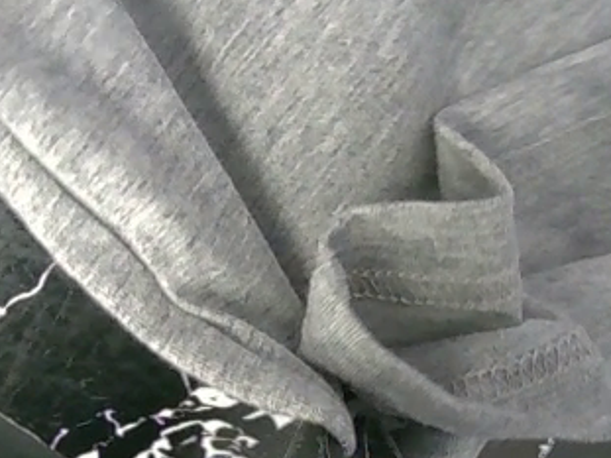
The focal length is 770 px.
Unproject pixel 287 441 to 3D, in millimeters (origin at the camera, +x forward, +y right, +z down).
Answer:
(229, -5, 64)

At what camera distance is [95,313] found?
208 mm

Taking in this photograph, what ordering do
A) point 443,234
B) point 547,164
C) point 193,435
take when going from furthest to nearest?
point 193,435
point 547,164
point 443,234

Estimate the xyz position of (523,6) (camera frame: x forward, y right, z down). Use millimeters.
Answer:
(163, 45, -46)

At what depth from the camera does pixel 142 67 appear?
0.506 ft

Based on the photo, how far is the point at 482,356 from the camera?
155 millimetres

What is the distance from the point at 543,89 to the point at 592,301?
50 millimetres

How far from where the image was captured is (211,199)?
0.16 m

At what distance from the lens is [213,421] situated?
0.741 ft

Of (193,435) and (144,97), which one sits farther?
(193,435)

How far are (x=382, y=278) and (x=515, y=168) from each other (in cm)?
4.4

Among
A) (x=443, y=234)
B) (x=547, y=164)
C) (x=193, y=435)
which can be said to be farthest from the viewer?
(x=193, y=435)

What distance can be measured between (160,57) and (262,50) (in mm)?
21

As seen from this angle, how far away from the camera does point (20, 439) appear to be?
0.777 feet

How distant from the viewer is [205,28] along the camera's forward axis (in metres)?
0.16

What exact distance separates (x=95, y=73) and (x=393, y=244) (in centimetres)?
6.5

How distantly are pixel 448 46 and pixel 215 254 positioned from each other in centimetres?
6.5

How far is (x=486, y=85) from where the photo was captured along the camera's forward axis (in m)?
0.17

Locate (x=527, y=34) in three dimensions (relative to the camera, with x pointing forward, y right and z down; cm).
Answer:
(16.6, 4.7, -4.1)

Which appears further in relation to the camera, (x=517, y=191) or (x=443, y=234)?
(x=517, y=191)

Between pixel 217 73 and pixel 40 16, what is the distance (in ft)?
0.11

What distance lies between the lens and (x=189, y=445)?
23.1 cm

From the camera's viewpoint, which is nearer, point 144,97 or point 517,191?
point 144,97
